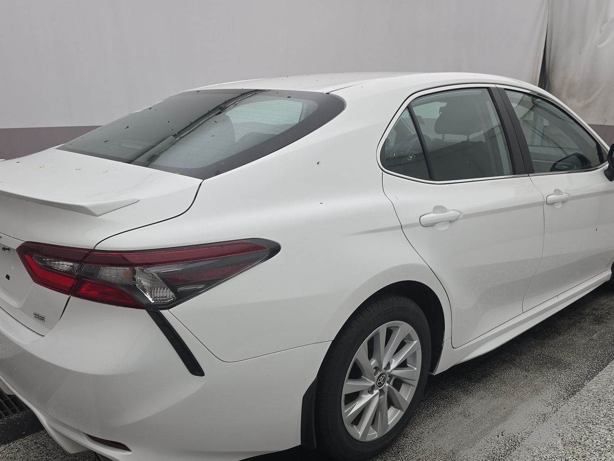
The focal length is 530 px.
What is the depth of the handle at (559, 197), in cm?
257.9
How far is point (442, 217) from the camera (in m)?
1.904
